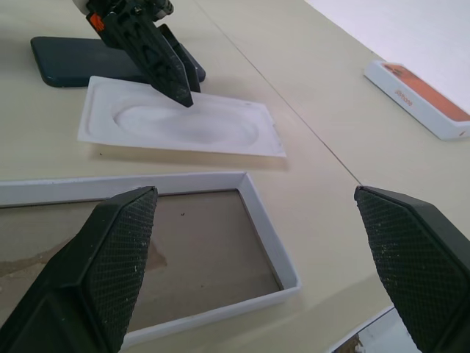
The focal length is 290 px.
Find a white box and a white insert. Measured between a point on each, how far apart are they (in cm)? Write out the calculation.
White box: pixel (446, 120), depth ~ 43.5 cm
White insert: pixel (126, 113), depth ~ 26.0 cm
Gap across the image ~ 42.0 cm
Depth gap = 43.5 - 26.0 = 17.5 cm
Distance = sqrt(gap across the image**2 + depth gap**2) = sqrt(42.0**2 + 17.5**2) = 45.5 cm
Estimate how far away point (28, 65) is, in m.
0.278
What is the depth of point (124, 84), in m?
0.268
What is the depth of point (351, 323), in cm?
19.0
